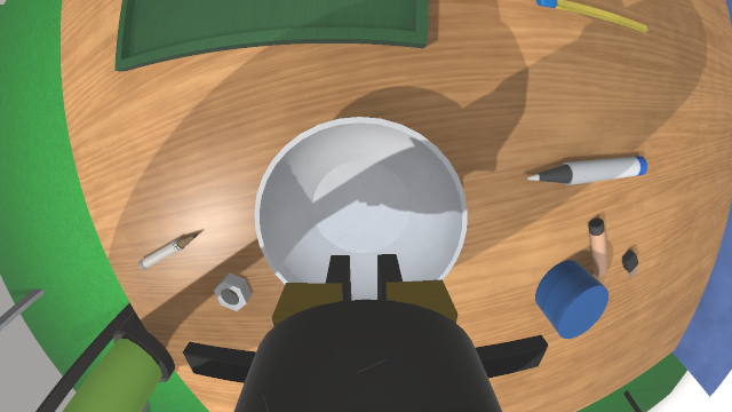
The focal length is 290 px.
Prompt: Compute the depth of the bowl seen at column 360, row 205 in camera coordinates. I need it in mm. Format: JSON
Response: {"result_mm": 186}

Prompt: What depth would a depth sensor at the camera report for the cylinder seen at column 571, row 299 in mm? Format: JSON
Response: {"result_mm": 172}

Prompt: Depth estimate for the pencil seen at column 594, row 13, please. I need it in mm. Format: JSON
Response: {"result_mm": 131}

